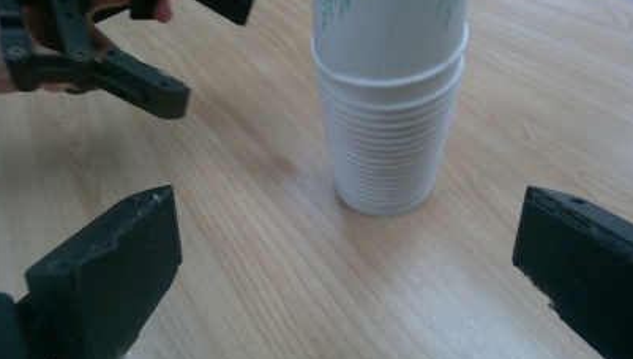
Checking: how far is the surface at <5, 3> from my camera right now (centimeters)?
15.4 cm
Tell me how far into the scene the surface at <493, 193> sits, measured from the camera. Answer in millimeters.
230 mm
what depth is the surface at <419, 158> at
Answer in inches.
7.3 in
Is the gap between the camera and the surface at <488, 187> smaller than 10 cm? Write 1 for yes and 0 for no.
0
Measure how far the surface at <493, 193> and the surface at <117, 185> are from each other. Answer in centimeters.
28.7 cm
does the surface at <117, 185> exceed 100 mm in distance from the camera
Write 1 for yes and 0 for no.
1
